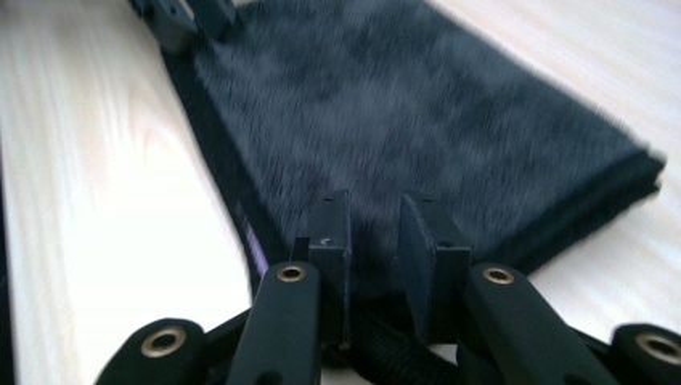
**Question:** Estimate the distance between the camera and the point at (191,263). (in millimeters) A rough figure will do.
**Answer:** 140 mm

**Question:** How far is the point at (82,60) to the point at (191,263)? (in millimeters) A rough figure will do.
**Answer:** 170 mm

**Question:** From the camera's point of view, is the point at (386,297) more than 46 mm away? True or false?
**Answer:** True

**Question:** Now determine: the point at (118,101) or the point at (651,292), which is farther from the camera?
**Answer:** The point at (118,101)

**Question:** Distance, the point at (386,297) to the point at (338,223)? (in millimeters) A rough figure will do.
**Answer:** 27 mm

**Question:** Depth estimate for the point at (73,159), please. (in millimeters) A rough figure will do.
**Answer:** 172 mm

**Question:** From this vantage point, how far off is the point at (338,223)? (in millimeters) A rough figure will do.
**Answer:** 82 mm

